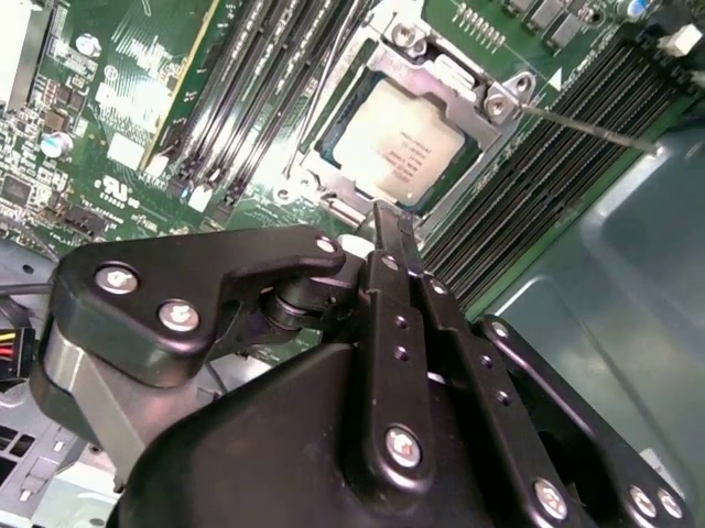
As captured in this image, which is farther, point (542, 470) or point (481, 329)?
point (481, 329)

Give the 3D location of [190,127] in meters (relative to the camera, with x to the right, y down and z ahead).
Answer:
(-0.066, -0.055, 0.177)

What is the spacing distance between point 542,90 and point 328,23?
8.8 centimetres

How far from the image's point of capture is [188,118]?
0.571 feet

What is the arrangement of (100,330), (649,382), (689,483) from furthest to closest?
(649,382) → (689,483) → (100,330)

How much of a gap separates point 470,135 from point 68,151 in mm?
170

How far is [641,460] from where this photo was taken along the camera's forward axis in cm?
9.1

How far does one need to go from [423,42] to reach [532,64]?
44 millimetres

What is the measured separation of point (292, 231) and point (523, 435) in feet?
0.227

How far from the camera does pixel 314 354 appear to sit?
0.083 metres

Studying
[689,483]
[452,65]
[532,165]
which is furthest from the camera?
[532,165]

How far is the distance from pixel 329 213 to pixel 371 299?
107 millimetres

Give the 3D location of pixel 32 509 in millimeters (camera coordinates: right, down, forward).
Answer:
(-140, 109, 189)

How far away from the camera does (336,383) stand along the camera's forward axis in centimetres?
7.8

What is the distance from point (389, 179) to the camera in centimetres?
18.4

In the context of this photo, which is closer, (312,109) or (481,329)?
(481,329)

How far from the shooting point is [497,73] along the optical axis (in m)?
0.170

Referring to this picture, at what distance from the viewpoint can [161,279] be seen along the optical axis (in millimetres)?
75

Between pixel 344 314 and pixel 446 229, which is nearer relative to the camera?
pixel 344 314

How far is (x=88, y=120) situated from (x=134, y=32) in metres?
0.043

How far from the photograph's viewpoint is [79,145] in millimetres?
185

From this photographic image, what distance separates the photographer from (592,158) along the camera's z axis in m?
0.186

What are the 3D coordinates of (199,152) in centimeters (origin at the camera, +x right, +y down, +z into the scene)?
(-6.3, -4.6, 18.2)
